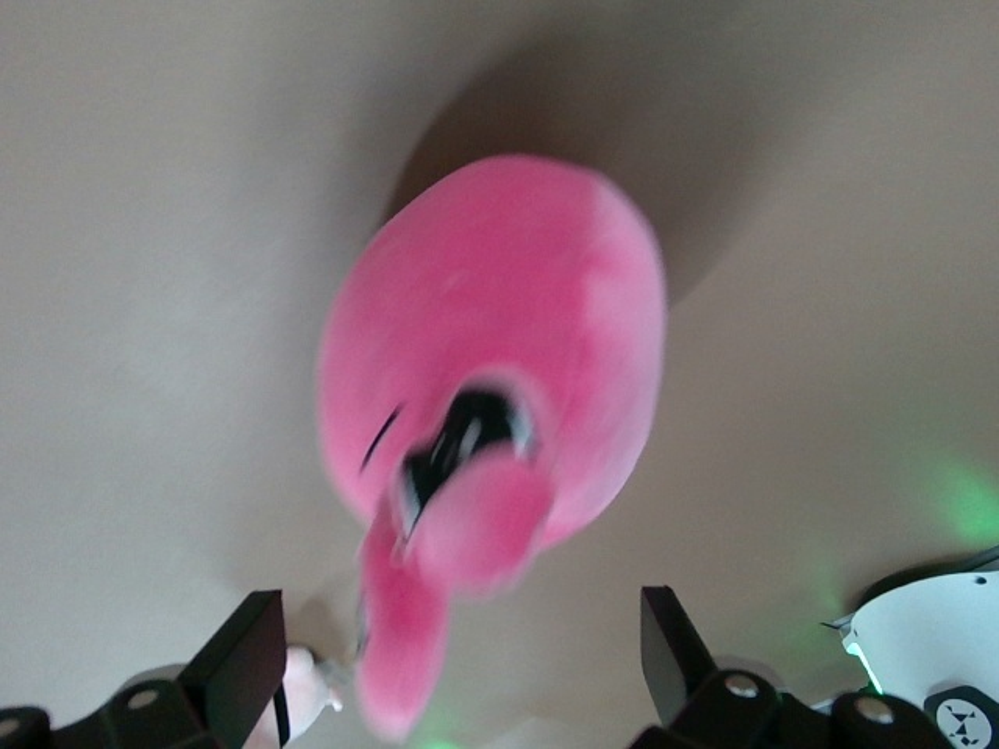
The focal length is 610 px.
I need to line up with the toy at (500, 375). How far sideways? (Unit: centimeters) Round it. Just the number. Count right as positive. +1
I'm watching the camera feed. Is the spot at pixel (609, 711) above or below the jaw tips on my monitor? below
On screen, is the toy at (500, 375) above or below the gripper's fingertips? above
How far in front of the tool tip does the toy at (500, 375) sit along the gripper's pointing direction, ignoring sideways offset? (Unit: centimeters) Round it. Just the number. 3
